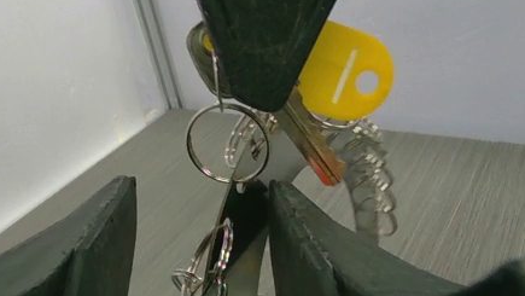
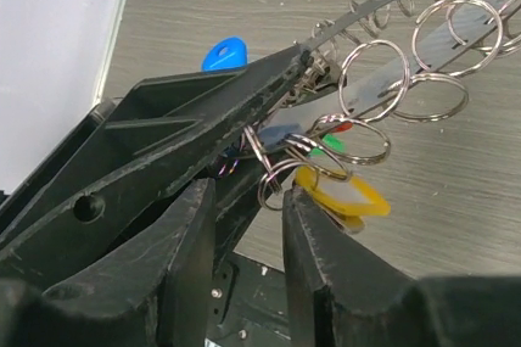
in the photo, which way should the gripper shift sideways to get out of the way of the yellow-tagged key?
left
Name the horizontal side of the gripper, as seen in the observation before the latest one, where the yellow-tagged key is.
right
